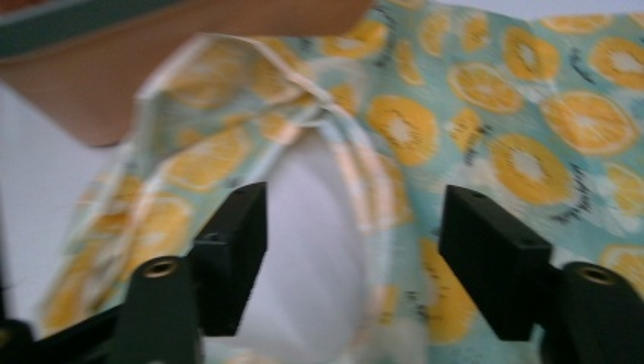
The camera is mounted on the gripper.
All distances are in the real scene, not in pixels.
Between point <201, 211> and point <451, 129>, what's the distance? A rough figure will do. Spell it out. Fifteen centimetres
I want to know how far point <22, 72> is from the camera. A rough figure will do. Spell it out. Fifteen centimetres
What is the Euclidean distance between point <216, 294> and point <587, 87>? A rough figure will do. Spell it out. Twenty-six centimetres
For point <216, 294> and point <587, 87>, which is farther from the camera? Point <587, 87>
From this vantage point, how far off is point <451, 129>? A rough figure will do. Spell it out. Twenty centimetres
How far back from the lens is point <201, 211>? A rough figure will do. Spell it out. Eighteen centimetres
